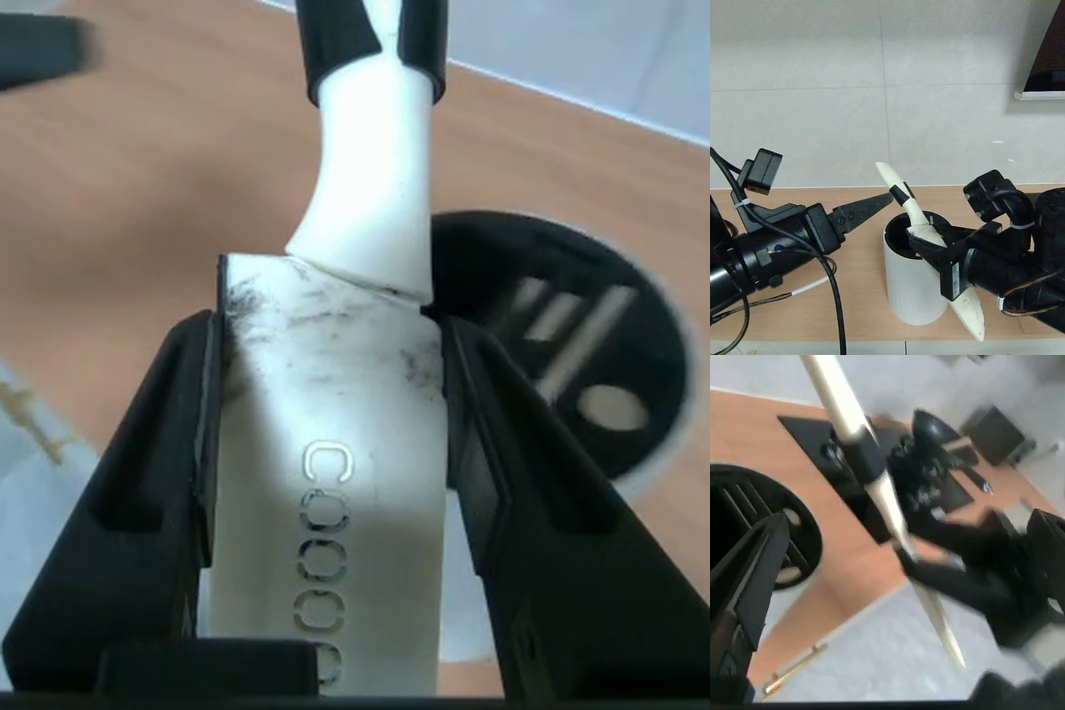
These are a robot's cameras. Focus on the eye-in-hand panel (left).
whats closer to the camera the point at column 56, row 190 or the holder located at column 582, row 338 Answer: The holder located at column 582, row 338
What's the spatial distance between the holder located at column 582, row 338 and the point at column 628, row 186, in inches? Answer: 18.1 in
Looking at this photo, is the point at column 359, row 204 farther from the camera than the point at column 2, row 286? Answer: Nope
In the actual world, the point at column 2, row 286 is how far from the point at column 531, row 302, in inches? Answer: 20.3 in
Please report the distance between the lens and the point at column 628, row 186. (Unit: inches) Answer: 26.1 in
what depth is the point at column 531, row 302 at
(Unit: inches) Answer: 11.2 in
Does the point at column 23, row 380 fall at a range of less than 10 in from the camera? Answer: Nope
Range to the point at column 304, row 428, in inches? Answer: 4.9 in
